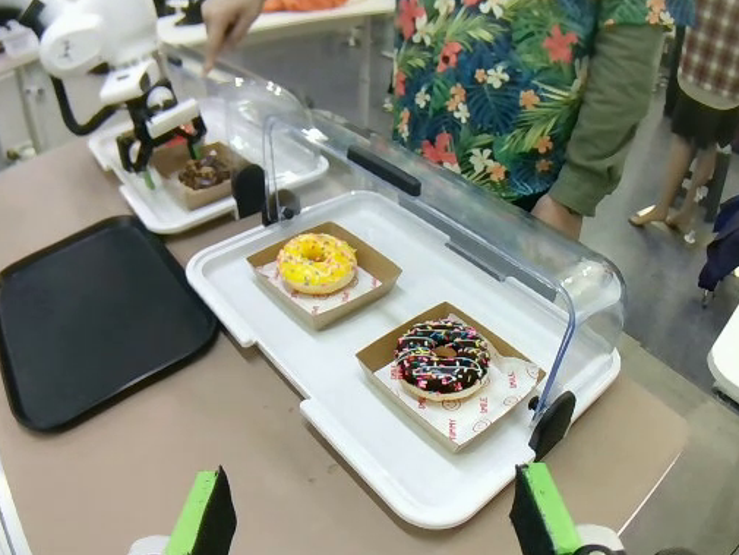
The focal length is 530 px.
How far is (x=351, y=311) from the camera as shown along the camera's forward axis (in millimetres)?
592

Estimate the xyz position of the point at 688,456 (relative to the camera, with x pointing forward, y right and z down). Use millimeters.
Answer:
(1217, 869, 476)

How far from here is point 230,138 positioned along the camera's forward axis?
2.698 feet

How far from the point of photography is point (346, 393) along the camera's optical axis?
1.685 ft

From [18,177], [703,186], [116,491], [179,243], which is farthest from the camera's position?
[703,186]

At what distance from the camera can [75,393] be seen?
20.10 inches

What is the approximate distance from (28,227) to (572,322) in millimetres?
829

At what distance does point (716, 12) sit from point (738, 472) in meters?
1.38

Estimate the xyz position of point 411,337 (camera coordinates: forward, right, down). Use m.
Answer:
(0.518, 0.041, 0.058)

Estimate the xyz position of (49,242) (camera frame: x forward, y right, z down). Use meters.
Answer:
(0.729, -0.499, -0.062)

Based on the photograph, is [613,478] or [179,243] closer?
[613,478]

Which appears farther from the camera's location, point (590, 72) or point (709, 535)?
point (709, 535)

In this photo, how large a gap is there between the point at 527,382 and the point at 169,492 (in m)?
0.35

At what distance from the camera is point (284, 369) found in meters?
0.52

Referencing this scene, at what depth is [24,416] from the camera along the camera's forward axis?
0.48 meters

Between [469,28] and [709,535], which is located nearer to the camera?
[469,28]

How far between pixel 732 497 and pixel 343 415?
4.006 feet

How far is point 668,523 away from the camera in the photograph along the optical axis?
1.09 metres

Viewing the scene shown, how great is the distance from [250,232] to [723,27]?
1.57 m

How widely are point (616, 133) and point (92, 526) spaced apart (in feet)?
2.44

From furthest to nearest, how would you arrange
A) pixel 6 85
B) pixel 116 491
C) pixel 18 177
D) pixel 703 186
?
pixel 6 85 > pixel 703 186 > pixel 18 177 > pixel 116 491

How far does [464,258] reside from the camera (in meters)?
0.66

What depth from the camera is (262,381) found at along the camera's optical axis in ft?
1.74
